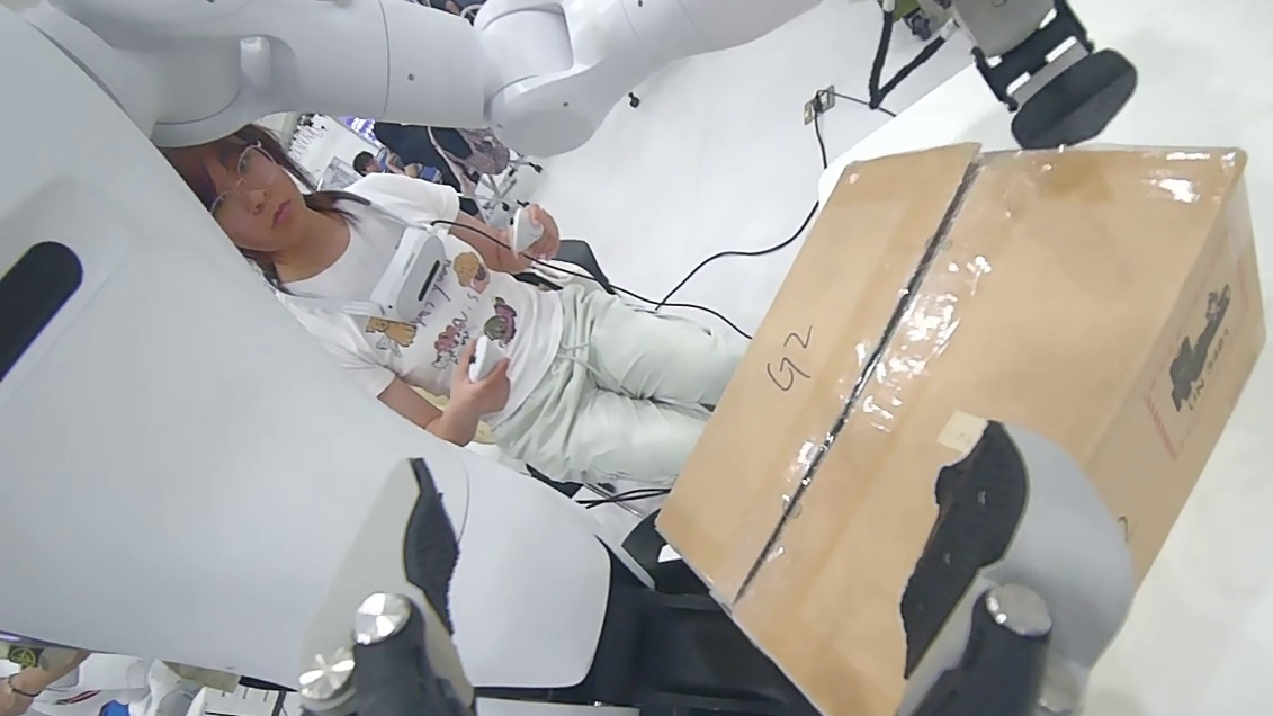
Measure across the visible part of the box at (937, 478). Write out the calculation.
Physical span: about 30.3 cm
Edges: (817, 705), (1113, 150)
Apparent span = sqrt((1113 - 817)^2 + (705 - 150)^2) = 629 px
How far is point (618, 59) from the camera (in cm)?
41.6
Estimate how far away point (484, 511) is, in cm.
42.6
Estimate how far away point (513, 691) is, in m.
0.45
